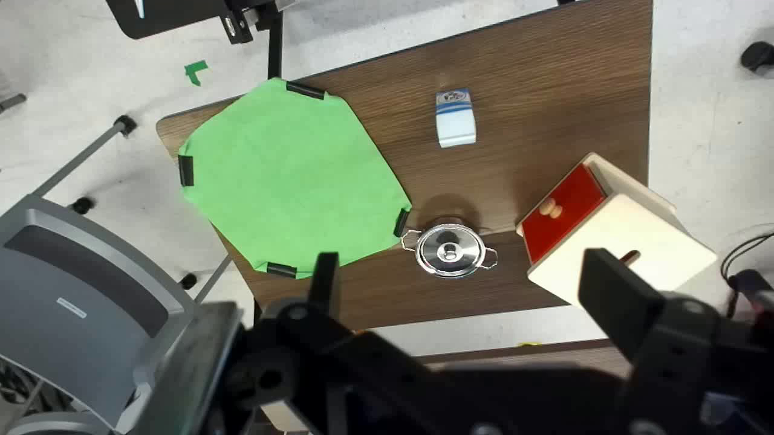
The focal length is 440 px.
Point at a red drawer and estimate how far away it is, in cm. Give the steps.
Location: (576, 197)
Endpoints: (526, 243), (594, 179)
Span in pixels = √((594 − 526)² + (243 − 179)²) = 93 px
True span ≈ 11.9 cm
Depth = focal length × true span ÷ span in pixels = 440 × 11.9 ÷ 93 = 56.3 cm
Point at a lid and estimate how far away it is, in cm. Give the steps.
Location: (450, 245)
Endpoints: (416, 250), (484, 250)
Span in pixels = 484 − 416 = 68 px
True span ≈ 10.1 cm
Depth = focal length × true span ÷ span in pixels = 440 × 10.1 ÷ 68 = 65.4 cm
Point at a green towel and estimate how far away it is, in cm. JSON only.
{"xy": [297, 191], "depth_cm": 65.2}
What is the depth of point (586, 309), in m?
0.158
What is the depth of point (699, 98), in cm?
107.6
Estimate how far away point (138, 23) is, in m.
0.539
